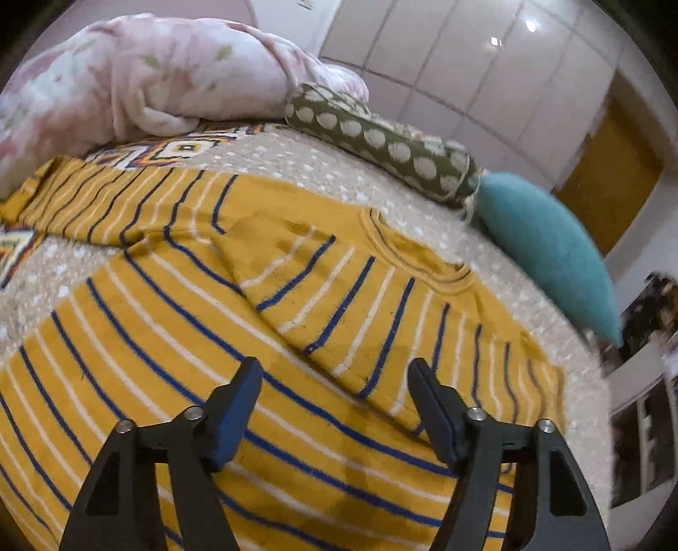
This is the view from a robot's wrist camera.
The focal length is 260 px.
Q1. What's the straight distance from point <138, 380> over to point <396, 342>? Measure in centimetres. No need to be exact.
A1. 17 cm

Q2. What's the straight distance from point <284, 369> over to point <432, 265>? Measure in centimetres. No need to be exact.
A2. 20 cm

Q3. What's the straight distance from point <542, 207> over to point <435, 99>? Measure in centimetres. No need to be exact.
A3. 170 cm

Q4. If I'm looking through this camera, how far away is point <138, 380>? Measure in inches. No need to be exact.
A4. 4 in

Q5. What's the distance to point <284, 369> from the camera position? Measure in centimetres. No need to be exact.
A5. 15 cm

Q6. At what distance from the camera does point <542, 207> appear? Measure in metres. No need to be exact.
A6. 0.32 m

